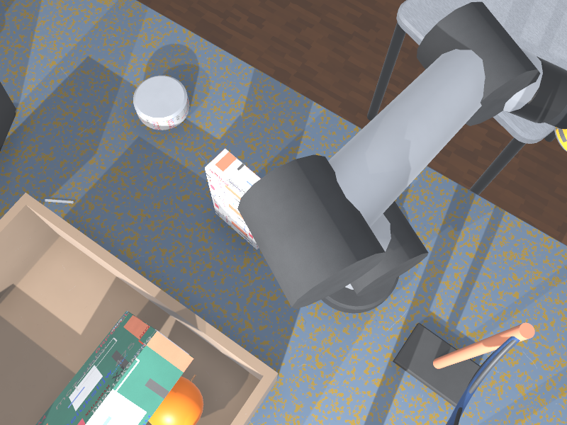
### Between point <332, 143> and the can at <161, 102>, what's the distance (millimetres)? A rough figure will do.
about 279 mm

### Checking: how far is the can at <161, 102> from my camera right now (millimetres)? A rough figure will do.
about 887 mm

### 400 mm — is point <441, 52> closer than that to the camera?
no

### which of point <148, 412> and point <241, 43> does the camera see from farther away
point <241, 43>

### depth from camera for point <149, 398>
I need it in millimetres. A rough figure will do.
about 633 mm

